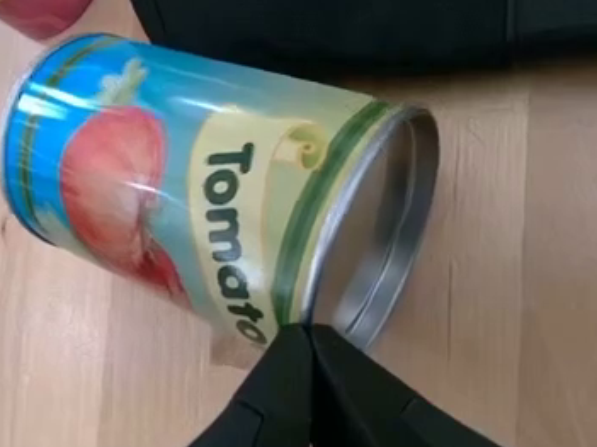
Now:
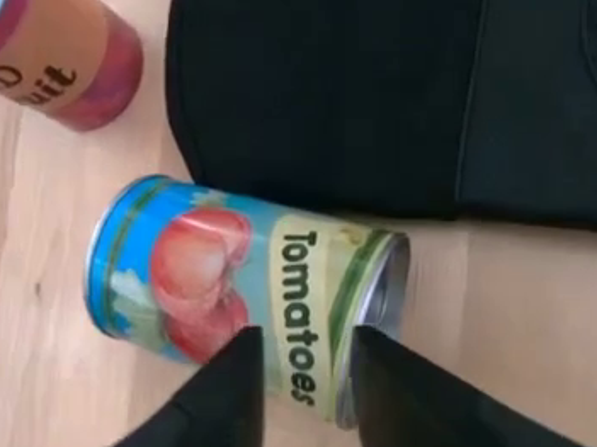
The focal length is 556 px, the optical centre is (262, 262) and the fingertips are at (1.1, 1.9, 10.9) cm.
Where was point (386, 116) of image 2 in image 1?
out of view
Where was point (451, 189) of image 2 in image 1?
[501, 20]
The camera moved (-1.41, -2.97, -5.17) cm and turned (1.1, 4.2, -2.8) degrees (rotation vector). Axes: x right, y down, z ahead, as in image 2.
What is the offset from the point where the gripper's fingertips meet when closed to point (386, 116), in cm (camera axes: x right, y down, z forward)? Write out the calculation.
In image 1: out of view, so can't triangulate
Depth ~ 20.9 cm
Right of the camera = (x - centre x) * depth / focal length = (386 - 262) * 20.9 / 556 = 4.7 cm
Down from the camera = (y - centre y) * depth / focal length = (116 - 262) * 20.9 / 556 = -5.5 cm
From the fingertips = (right, down, depth) - fingertips = (4.7, -5.5, 20.9) - (1.1, 1.9, 10.9) = (3.6, -7.4, 10.0) cm
Would the fingertips close on that exact spot? no
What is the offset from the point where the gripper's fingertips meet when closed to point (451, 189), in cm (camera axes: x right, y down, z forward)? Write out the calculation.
In image 1: (501, 20)
Lens distortion: small
Without the rotation = (501, 20) rotated by (-1.1, -4.2, 2.8) degrees = (463, 50)
Shift in y = 50 - 189 = -139 px
Pixels from centre = 50 - 262 = -212 px
Depth = (focal length * move down - pixels from centre * move ahead) / shift = (556 * (-2.97) - (-212) * (-5.17)) / (-139) = (-1651.32 - 1096.04) / (-139) = -2747.36 / (-139) = 19.8 cm
Right of the camera = (x - centre x) * depth / focal length = (451 - 262) * 19.8 / 556 = 6.7 cm
Down from the camera = (y - centre y) * depth / focal length = (189 - 262) * 19.8 / 556 = -2.6 cm
From the fingertips = (right, down, depth) - fingertips = (6.7, -2.6, 19.8) - (1.1, 1.9, 10.9) = (5.6, -4.5, 8.9) cm
Would the fingertips close on that exact spot? no
